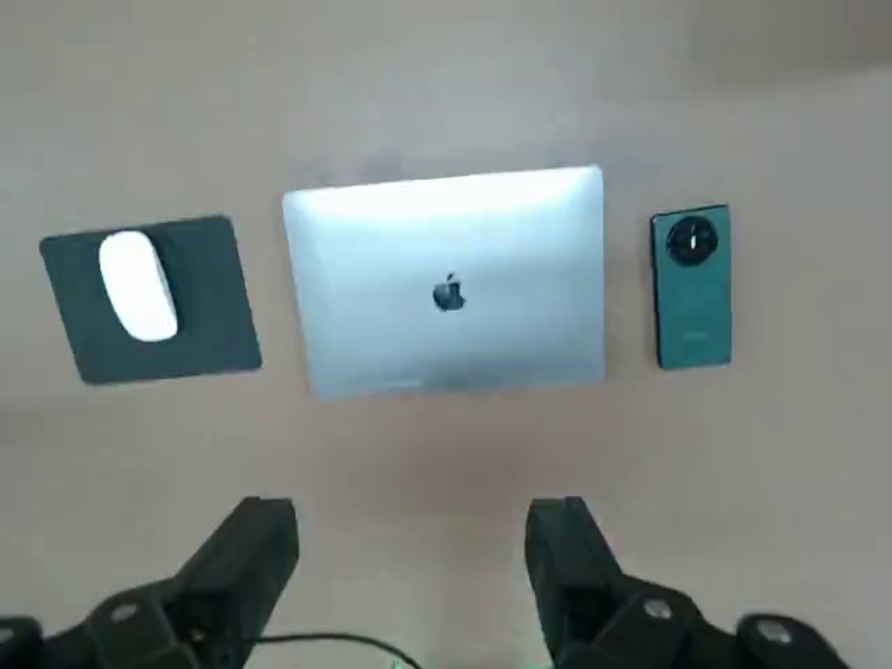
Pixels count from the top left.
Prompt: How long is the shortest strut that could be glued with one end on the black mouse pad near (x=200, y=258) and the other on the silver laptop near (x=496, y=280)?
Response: approximately 2.1 in

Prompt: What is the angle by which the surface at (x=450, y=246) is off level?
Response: approximately 0 deg

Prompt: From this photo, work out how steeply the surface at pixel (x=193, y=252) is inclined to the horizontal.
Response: approximately 0 deg

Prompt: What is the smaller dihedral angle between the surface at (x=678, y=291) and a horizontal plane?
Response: approximately 1 deg

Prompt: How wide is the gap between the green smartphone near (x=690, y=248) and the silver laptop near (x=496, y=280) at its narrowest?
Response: approximately 1.8 in

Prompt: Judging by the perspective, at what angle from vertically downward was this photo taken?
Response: approximately 15 deg

